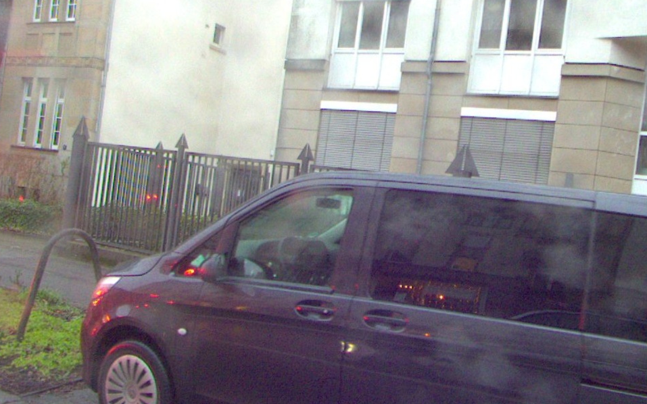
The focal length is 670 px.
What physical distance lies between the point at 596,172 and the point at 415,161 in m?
4.07

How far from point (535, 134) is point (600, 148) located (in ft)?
4.56

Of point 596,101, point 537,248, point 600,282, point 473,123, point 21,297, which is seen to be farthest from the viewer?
point 473,123

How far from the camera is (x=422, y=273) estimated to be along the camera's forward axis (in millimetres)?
3378

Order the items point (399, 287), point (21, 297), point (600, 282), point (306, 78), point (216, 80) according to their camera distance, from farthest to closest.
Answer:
point (216, 80) → point (306, 78) → point (21, 297) → point (399, 287) → point (600, 282)

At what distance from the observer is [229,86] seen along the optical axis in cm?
2642

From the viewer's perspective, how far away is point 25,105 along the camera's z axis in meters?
23.6

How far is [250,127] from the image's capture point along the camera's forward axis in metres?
25.7

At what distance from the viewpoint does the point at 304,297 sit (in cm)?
367

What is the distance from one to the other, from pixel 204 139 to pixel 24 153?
6.07m

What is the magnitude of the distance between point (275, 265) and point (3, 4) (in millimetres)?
4614

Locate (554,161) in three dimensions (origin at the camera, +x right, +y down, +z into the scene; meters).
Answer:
(4.83, -0.81, 13.60)

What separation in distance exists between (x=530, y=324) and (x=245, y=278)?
1776 millimetres

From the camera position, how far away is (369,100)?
52.9 ft

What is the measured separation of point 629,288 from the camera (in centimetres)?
282

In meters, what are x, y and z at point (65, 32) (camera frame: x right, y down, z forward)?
(-8.18, -5.18, 22.32)

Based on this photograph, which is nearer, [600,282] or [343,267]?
[600,282]

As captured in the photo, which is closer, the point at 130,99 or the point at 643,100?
the point at 643,100

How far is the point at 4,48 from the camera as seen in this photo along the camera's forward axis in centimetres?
732

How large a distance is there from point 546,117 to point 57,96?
15998 millimetres

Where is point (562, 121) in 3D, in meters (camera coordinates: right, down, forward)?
(5.00, -1.63, 13.59)

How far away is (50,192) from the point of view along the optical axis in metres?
22.0

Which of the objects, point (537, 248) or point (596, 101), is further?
point (596, 101)
